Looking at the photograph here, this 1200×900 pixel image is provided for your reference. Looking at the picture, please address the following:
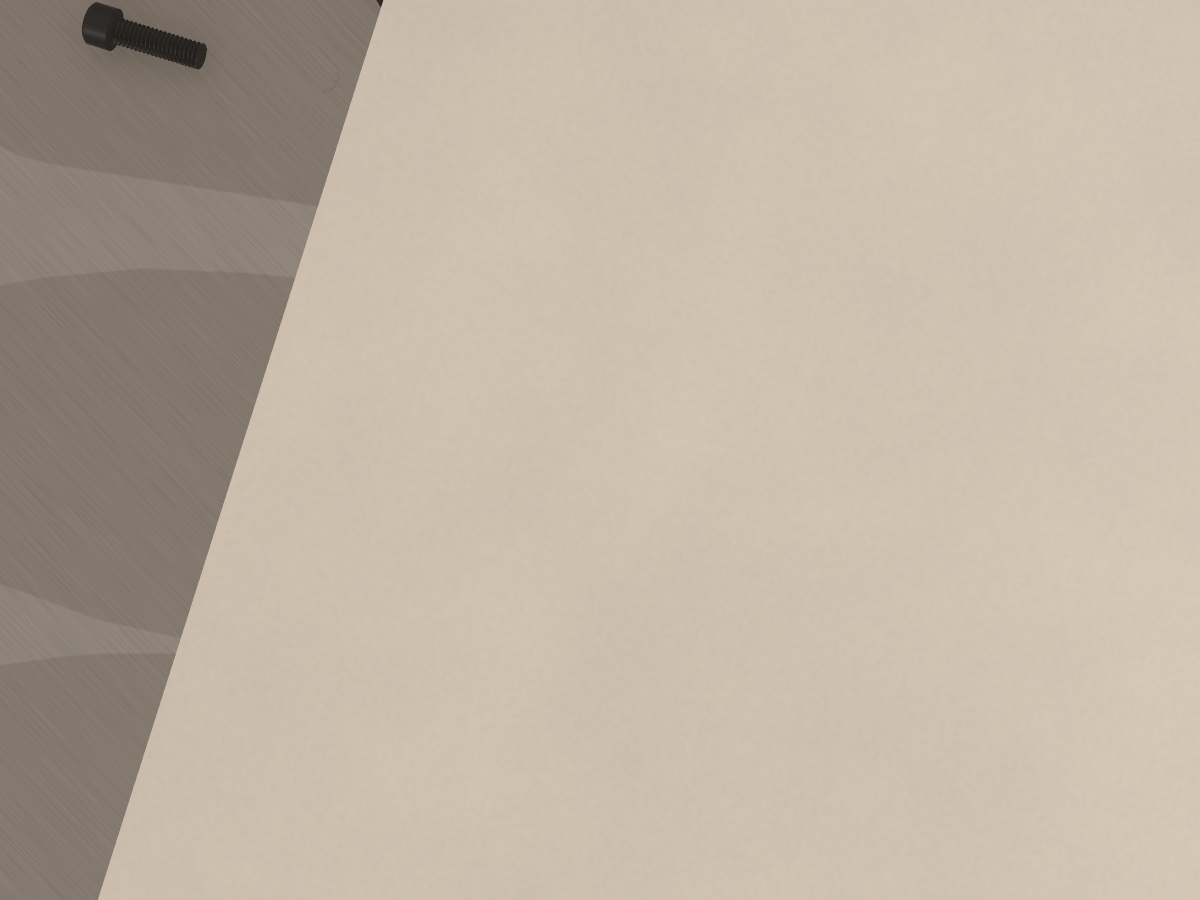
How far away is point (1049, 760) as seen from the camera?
19.3 centimetres

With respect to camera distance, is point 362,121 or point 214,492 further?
point 214,492

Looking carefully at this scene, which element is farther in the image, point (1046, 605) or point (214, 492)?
point (214, 492)

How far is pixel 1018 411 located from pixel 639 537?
4.6 centimetres

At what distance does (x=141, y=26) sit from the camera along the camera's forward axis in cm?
36.4

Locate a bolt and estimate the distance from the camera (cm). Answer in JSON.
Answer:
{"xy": [139, 37], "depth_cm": 36.4}

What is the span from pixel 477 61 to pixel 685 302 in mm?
38

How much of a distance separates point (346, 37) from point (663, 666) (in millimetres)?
221

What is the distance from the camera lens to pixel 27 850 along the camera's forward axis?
0.360 meters

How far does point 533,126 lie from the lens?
19.8cm

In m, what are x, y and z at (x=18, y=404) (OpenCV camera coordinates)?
(-0.126, -0.010, 0.366)

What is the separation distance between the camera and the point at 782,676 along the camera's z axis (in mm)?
194

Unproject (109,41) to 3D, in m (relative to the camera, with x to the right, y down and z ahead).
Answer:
(-0.106, -0.089, 0.365)

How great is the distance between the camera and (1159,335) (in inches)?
7.73

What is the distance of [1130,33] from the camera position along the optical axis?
19.9 cm

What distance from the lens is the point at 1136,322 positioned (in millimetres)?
196

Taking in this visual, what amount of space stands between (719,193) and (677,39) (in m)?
0.019
